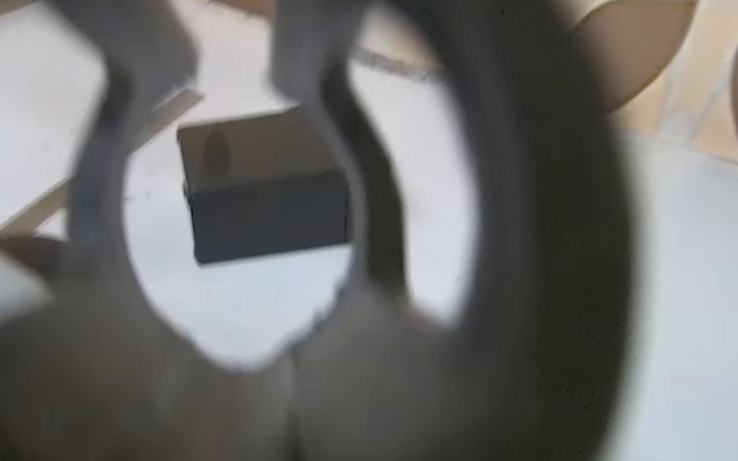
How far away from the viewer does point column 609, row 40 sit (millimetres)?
about 492 mm
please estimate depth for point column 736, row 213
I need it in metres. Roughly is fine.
about 0.42 m
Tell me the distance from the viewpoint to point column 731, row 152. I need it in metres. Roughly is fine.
about 0.49 m
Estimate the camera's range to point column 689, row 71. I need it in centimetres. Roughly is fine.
about 48 cm
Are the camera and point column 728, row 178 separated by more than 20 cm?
yes
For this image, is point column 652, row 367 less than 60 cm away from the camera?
yes
